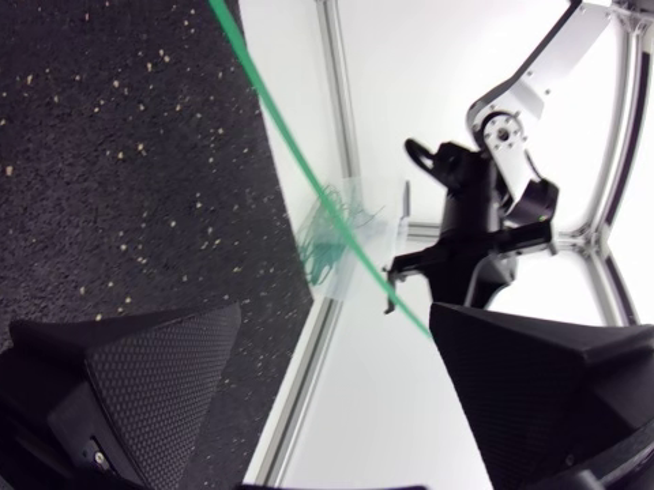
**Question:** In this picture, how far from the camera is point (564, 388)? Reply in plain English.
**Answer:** Roughly 3.8 cm.

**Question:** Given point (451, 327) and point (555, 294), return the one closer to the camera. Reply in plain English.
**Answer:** Point (451, 327) is nearer the lens.

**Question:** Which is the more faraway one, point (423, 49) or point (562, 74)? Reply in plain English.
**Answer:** The farther one is point (423, 49).

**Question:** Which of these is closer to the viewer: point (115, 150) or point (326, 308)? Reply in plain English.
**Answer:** Point (115, 150), I think.

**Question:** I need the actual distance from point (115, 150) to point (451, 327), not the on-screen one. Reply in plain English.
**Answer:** About 23.8 cm.

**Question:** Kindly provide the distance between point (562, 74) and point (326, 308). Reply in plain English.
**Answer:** approx 64.2 cm

